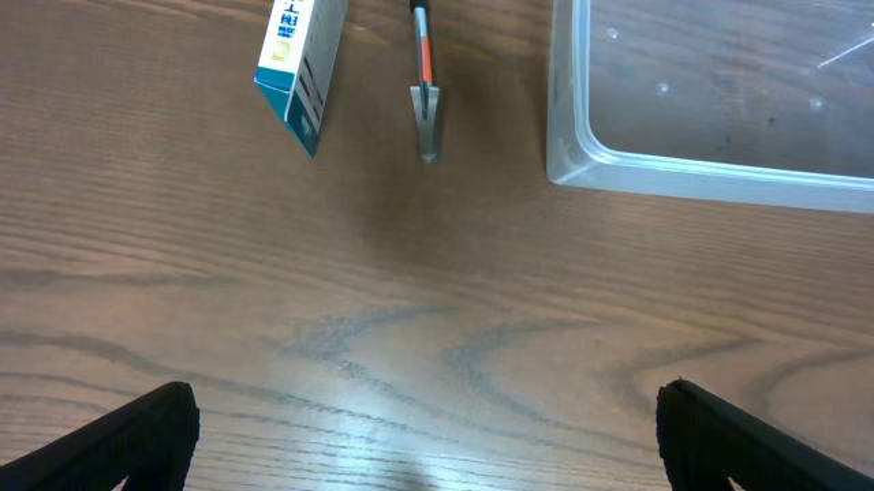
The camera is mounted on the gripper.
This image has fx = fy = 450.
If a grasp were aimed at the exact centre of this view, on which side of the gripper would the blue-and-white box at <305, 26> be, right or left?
left
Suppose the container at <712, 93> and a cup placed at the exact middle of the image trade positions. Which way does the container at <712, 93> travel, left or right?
left
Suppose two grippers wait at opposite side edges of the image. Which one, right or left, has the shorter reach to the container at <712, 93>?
right
